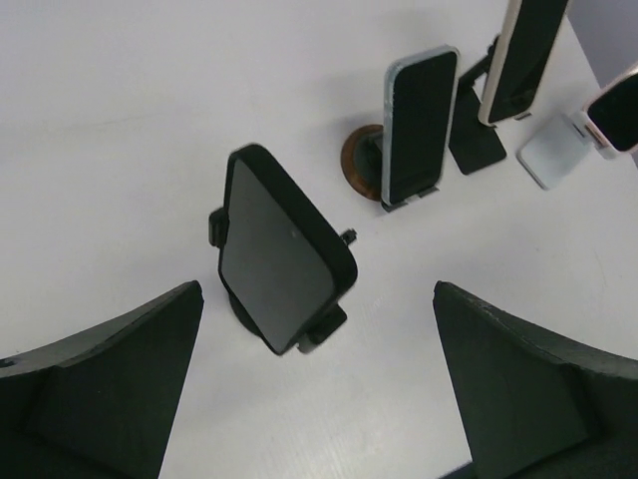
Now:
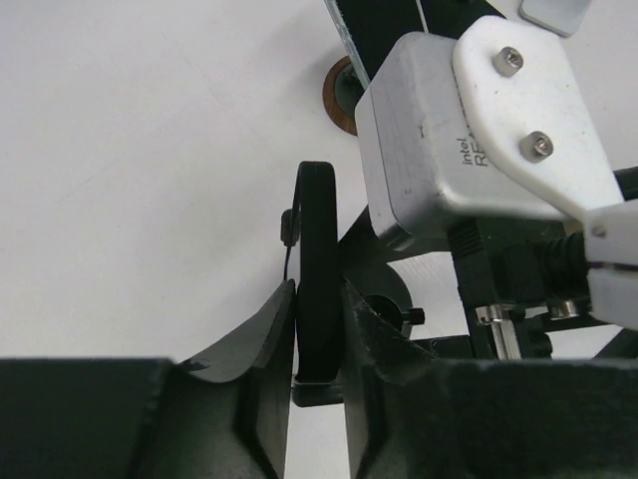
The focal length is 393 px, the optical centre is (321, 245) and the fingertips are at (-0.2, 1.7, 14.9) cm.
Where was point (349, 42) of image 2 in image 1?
[389, 117]
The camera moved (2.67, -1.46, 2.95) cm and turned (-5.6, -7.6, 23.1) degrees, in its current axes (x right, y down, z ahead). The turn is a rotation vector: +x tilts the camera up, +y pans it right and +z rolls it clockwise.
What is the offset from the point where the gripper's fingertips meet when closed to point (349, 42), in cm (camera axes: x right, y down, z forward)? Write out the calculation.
Match in image 1: (389, 117)
Lens distortion: small
Without the rotation = (389, 117) rotated by (5.6, 7.6, -23.1) degrees = (379, 42)
Disparity in x = 379 - 349 = 30 px
Pixels from centre = 379 - 321 = 58 px
Depth = (focal length × move right - pixels from centre × move ahead) / disparity = (393 × 2.67 - 58 × 2.95) / 30 = (1049.31 - 171.1) / 30 = 878.21 / 30 = 29.3 cm
Right of the camera ≈ 2.1 cm
Down from the camera ≈ -15.3 cm
Offset = (right, down, depth) - fingertips = (2.1, -15.3, 29.3) - (-0.2, 1.7, 14.9) = (2.3, -17.0, 14.4) cm
Is that point where the fingertips would close? no
